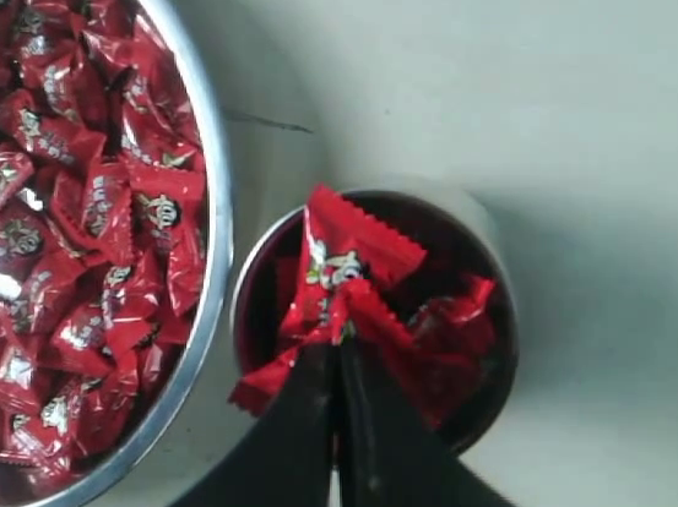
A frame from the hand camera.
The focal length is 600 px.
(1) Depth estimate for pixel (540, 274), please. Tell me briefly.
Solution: Approximately 20.1 centimeters.
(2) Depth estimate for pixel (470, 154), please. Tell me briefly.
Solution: Approximately 20.2 centimeters.
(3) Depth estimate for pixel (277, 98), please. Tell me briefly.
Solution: Approximately 21.7 centimeters.
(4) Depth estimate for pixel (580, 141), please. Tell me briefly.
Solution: Approximately 19.3 centimeters.
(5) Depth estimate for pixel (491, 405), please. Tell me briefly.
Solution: Approximately 13.5 centimeters.
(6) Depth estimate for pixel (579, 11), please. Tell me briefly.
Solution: Approximately 19.0 centimeters.
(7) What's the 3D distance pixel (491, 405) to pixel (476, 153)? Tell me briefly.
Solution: About 9.5 centimeters.
